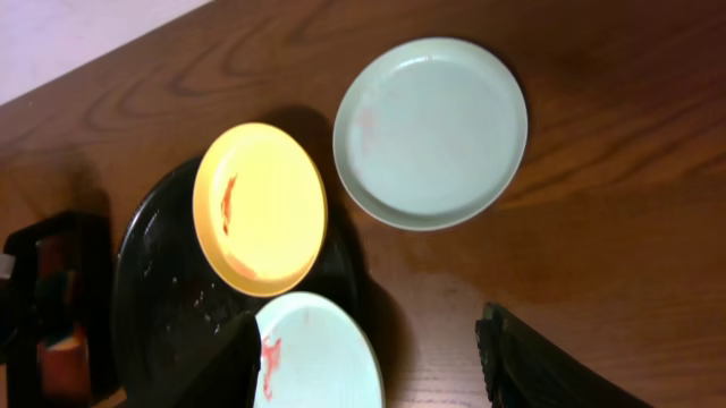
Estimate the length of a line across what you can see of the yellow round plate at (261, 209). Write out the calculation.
Actual span ≈ 18.5 cm
Edges: (259, 124), (259, 295)
Apparent span = 295 - 124 = 171 px
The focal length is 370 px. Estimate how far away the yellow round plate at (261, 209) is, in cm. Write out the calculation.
Depth = focal length · actual span / apparent span = 370 · 18.5 / 171 = 40.0 cm
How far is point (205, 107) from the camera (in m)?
0.486
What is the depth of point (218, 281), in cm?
44.6
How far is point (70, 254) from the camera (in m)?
0.559
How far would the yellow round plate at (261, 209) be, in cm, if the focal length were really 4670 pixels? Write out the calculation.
Depth = focal length · actual span / apparent span = 4670 · 18.5 / 171 = 505.2 cm
